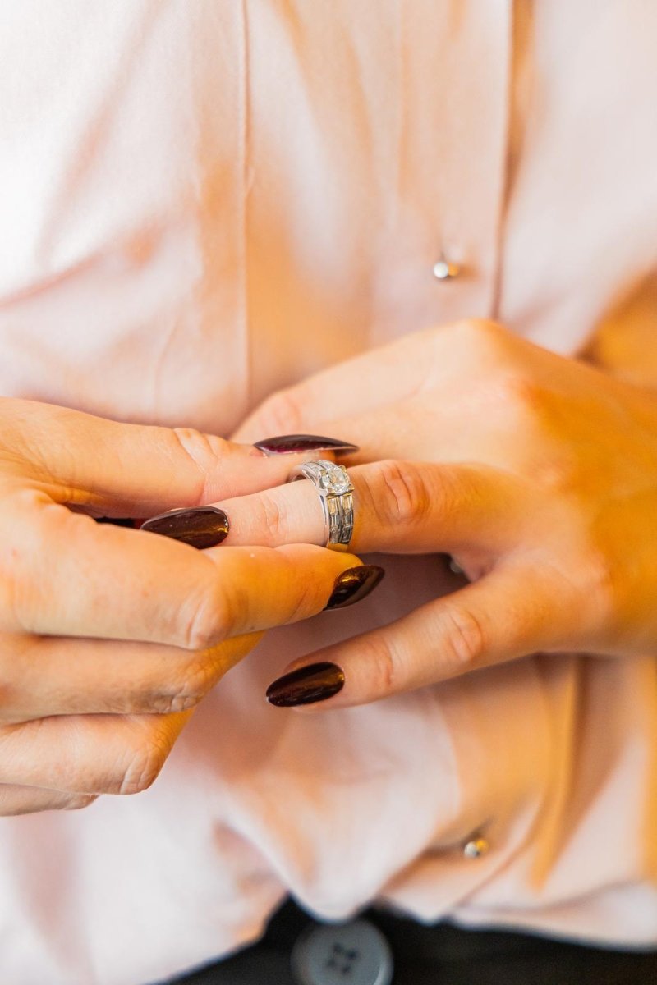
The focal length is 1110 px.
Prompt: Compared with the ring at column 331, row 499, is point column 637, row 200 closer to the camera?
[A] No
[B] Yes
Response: [A]

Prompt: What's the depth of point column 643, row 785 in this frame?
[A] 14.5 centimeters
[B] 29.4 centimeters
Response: [B]

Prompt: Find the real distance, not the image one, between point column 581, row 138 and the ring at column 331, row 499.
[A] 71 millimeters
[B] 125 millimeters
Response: [B]

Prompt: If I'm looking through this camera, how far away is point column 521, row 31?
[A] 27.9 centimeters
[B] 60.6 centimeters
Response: [A]

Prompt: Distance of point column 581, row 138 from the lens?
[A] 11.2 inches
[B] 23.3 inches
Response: [A]

